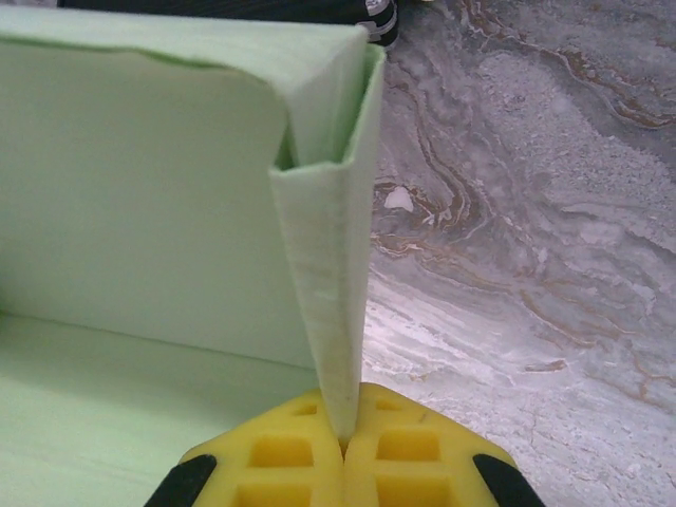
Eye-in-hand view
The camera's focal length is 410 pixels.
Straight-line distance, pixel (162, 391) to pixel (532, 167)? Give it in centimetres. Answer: 26.4 centimetres.
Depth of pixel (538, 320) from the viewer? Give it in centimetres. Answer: 26.6 centimetres.
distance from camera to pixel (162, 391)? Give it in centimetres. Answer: 13.1 centimetres.
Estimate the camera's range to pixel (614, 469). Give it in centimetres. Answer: 24.0 centimetres.
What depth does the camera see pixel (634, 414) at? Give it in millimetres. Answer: 242 millimetres.
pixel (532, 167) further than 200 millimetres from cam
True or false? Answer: True.
